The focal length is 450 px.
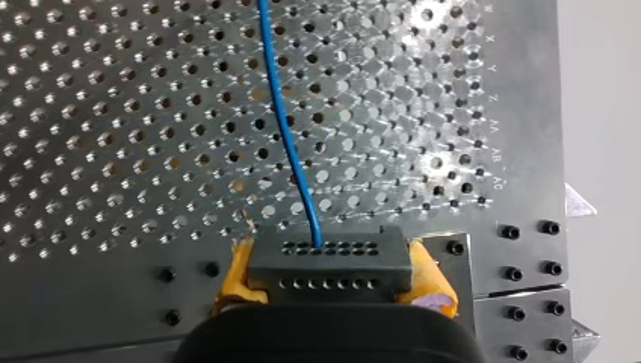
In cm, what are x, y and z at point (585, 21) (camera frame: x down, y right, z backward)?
(-12.9, 19.7, -34.1)

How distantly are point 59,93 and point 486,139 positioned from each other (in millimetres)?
287

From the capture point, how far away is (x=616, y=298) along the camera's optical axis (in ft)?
1.256

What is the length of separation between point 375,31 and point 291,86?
0.223ft

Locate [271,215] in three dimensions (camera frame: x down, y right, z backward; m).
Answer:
(0.015, -0.035, -0.315)

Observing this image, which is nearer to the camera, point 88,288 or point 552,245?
point 88,288

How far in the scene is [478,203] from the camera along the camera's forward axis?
0.324m

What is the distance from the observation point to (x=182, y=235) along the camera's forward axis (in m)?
0.311

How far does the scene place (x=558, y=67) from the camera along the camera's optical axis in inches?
12.51

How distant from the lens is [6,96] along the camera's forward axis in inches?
11.56

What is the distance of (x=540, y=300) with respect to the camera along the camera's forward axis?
33.4cm

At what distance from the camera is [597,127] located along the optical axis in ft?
1.184

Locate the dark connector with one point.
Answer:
[328,262]

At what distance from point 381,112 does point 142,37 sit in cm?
16.4

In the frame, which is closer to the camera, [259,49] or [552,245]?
[259,49]

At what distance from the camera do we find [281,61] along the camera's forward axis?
1.004 feet

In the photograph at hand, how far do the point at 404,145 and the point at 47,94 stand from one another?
0.779ft

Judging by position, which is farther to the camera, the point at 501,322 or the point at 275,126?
the point at 501,322
